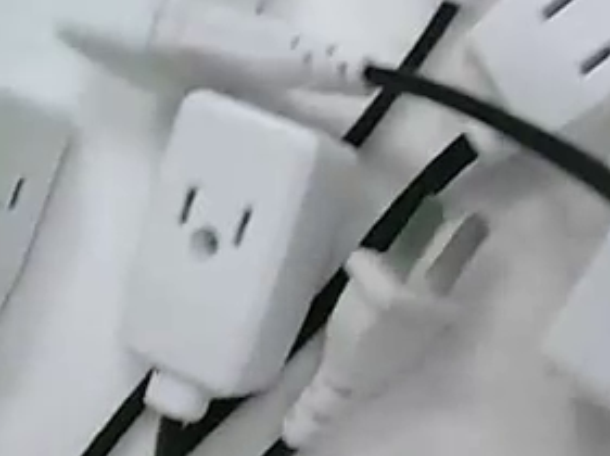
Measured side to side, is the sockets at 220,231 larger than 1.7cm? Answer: yes
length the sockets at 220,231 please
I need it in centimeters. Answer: 4.7cm
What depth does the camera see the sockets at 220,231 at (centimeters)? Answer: 16.0cm
